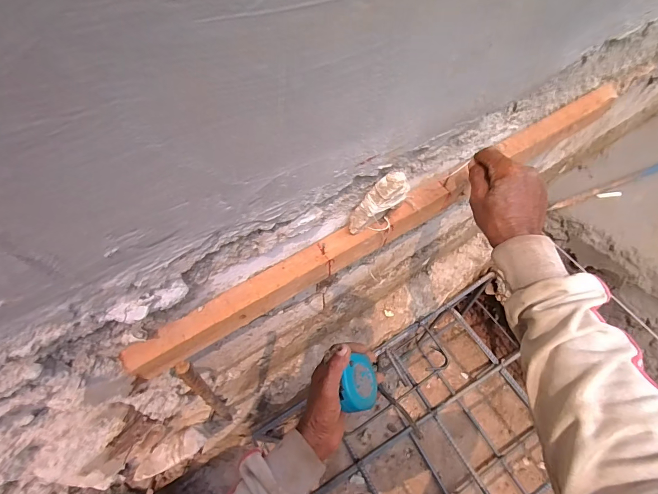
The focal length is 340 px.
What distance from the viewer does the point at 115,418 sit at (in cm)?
49.5

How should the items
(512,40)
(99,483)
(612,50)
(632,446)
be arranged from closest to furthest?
1. (632,446)
2. (512,40)
3. (612,50)
4. (99,483)

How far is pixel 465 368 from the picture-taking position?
1.394 m

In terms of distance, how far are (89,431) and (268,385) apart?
1.304 ft

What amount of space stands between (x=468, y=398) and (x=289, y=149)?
1376 mm

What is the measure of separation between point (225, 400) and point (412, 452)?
0.832 meters

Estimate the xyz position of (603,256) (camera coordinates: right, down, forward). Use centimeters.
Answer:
(76.6, 2.6, 95.3)

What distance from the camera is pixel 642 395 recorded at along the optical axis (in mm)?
269

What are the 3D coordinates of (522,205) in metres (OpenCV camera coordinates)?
(0.214, -0.046, 0.378)

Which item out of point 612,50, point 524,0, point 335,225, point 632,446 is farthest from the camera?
point 612,50

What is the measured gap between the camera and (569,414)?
0.943 feet

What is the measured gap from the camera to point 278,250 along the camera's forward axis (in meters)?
0.423

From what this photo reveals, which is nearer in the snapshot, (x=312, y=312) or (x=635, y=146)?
(x=312, y=312)

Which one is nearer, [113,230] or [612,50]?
[113,230]

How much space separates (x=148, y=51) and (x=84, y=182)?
88 mm

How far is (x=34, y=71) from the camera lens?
6.23 inches

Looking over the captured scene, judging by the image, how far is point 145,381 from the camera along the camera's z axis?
18.20 inches

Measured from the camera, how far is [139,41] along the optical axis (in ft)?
0.561

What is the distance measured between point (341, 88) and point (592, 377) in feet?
1.035

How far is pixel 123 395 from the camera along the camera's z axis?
0.442m

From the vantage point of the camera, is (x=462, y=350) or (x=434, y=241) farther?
(x=462, y=350)

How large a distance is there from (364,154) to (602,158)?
44.79 inches

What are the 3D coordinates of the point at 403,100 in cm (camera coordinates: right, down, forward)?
(7.0, -13.9, 32.4)
